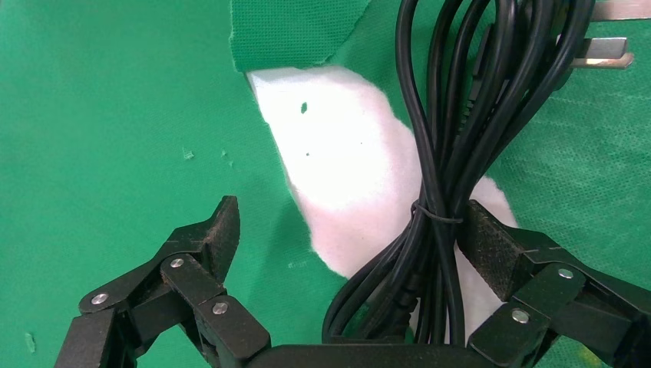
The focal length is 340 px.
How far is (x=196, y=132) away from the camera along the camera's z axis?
0.202 m

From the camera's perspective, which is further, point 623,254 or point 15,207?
point 15,207

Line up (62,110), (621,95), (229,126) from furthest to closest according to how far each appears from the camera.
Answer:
1. (62,110)
2. (229,126)
3. (621,95)

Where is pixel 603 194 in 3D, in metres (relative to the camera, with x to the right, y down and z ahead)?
(0.122, 0.003, 0.146)

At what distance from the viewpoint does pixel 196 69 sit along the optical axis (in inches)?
7.74

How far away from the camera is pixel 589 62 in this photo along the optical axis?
0.118 m

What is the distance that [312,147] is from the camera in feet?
0.597

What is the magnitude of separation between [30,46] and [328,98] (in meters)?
0.224

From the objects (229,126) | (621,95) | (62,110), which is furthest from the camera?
(62,110)

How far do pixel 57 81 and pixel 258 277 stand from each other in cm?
19.6

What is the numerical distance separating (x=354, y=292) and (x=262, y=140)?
0.097 metres

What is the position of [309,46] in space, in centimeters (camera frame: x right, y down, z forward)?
(-0.9, -7.3, 17.2)

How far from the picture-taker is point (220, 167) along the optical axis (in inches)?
7.86

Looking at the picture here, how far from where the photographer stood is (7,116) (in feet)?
0.814

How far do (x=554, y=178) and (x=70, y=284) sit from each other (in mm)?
316

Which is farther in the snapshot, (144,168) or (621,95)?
(144,168)

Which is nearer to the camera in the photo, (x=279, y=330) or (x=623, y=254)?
(x=623, y=254)

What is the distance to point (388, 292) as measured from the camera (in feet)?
0.510

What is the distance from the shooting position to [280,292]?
200 millimetres

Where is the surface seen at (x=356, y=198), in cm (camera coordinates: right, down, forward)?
(1.6, 0.6, 17.9)

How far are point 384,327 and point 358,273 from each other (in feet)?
0.095

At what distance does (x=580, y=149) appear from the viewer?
0.481 ft

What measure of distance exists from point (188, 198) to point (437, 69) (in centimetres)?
16.0
